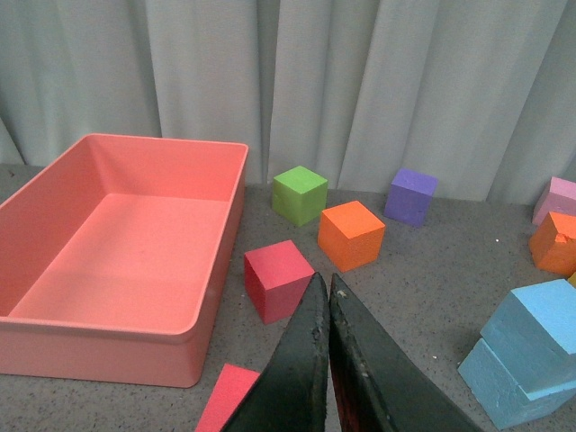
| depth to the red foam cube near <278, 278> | 0.37 m |
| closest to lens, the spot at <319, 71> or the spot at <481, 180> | the spot at <319, 71> |
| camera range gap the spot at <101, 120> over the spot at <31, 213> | 0.16 m |
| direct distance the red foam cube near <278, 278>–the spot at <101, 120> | 0.42 m |
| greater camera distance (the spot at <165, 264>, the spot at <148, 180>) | the spot at <148, 180> |
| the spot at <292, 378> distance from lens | 0.06 m |
